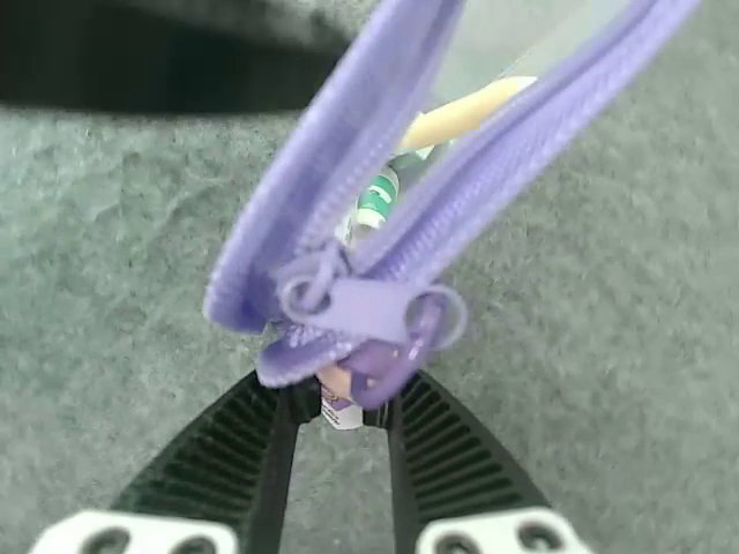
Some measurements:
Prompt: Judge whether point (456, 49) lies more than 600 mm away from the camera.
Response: nope

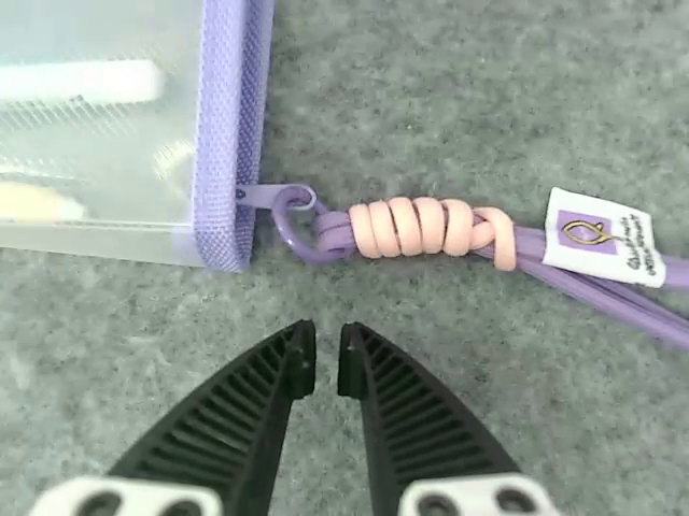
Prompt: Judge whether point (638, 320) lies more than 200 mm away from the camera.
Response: nope

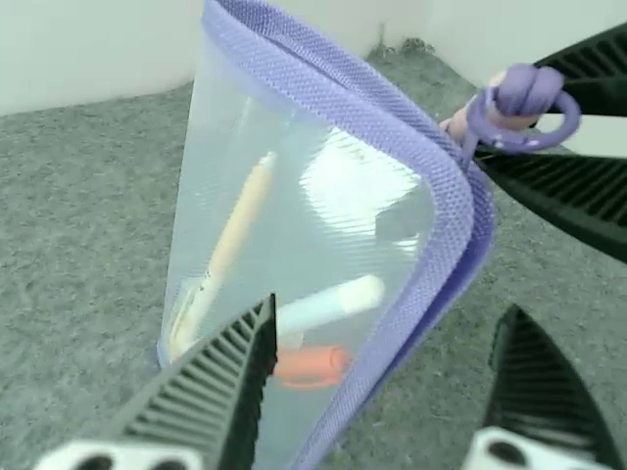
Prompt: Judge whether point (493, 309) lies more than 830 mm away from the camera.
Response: nope

